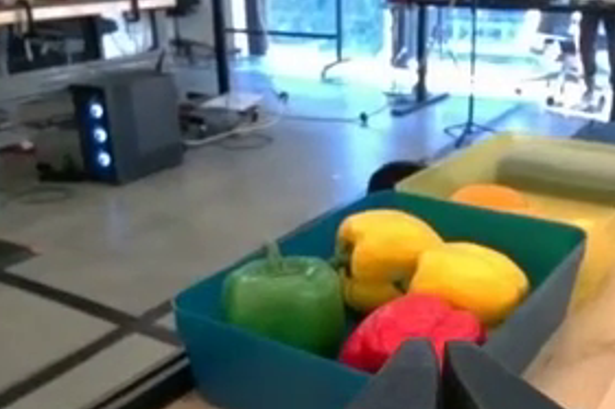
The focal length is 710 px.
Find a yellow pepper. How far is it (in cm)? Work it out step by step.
Location: (469, 276)
Edges: (421, 258), (520, 300)
Apparent size = √((520 − 421)² + (300 − 258)²) = 108 px
True size ≈ 6.8 cm
Distance from the camera = focal length × true size / apparent size = 710 × 6.8 / 108 = 44.7 cm
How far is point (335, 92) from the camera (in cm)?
532.5
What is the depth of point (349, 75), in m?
5.678
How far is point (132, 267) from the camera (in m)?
2.637
